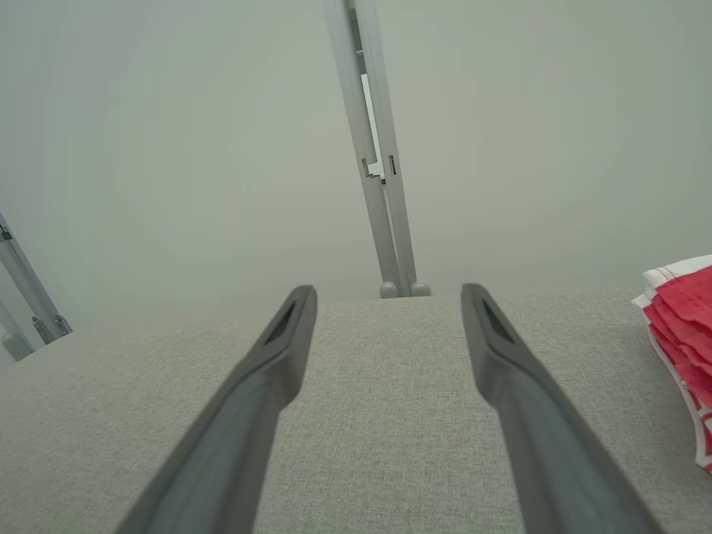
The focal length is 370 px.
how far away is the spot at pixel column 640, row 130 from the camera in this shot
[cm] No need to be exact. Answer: 55 centimetres
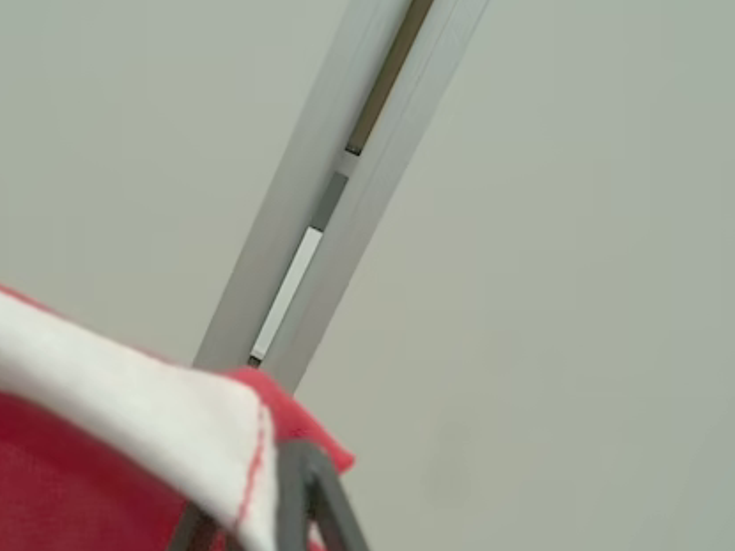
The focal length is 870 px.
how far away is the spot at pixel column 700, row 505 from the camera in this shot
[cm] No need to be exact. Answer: 55 centimetres
